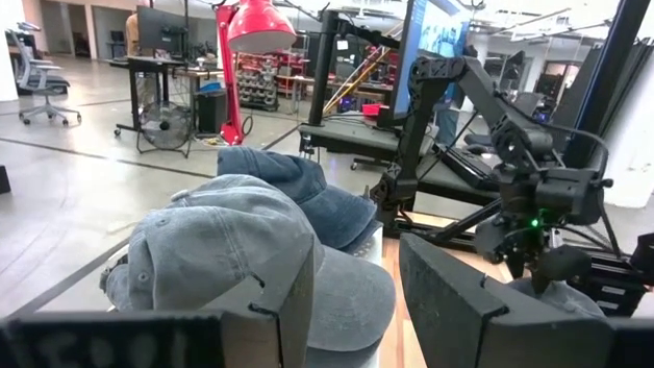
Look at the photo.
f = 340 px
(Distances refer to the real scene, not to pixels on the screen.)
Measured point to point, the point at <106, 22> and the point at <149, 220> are six hundred one centimetres apart.
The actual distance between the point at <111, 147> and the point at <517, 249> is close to three hundred eighteen centimetres.
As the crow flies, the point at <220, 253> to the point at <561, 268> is forty-nine centimetres.
